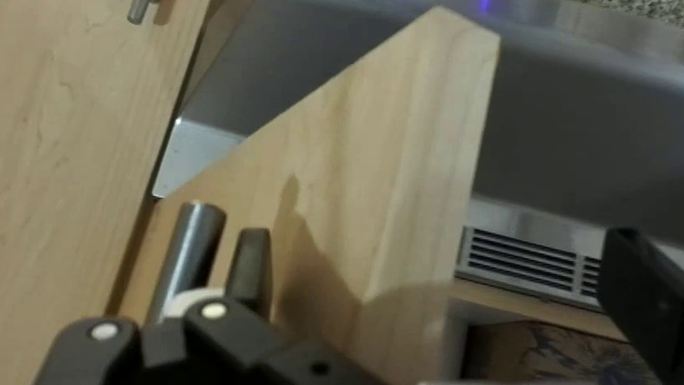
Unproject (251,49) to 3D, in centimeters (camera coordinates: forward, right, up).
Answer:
(40.6, -6.0, 9.5)

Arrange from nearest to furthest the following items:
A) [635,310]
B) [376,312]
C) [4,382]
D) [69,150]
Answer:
[376,312]
[635,310]
[4,382]
[69,150]

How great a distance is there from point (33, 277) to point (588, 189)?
0.410m

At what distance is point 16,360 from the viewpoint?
0.423m

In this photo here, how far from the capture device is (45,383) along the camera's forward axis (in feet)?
0.303

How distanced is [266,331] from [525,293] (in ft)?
1.318

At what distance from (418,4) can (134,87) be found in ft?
0.790

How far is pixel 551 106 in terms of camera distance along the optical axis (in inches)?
15.73

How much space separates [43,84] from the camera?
47.0 centimetres

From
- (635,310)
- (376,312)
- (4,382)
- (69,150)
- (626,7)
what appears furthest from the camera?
(626,7)

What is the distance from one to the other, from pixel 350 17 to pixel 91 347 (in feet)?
0.996

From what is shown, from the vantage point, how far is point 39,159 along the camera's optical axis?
0.457 m

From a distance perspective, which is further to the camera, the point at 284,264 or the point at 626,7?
the point at 626,7

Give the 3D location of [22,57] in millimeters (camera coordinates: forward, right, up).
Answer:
(473, -251, 106)

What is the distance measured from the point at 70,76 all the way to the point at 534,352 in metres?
0.425

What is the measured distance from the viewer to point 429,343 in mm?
122

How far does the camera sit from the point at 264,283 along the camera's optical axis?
13.3 centimetres

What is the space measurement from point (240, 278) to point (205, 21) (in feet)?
1.372

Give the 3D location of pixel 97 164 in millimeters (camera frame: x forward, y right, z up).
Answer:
(461, -186, 22)

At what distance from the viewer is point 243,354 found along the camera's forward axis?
0.100m

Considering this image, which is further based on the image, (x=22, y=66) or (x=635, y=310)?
(x=22, y=66)

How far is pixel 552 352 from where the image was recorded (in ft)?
1.604

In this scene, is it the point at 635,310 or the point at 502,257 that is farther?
the point at 502,257
